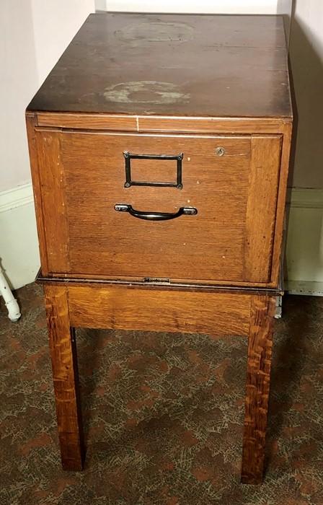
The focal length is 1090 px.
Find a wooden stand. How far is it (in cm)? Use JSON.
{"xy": [182, 319], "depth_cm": 184.3}
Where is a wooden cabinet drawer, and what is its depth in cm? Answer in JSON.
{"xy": [166, 243], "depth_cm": 174.1}
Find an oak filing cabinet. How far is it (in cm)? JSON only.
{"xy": [164, 190], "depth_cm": 169.5}
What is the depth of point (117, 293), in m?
1.828
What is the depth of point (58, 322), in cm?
185.7
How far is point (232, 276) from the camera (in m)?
1.764
